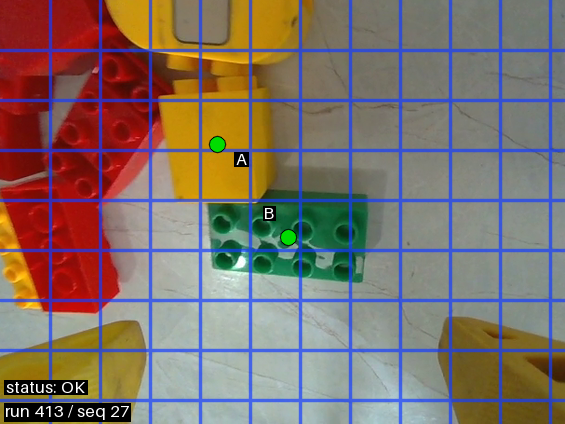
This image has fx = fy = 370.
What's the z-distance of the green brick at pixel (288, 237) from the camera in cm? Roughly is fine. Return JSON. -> {"value_cm": 14}
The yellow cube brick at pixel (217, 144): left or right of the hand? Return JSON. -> {"value": "left"}
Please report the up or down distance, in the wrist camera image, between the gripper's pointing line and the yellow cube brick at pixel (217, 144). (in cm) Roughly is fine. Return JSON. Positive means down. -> {"down_cm": -3}
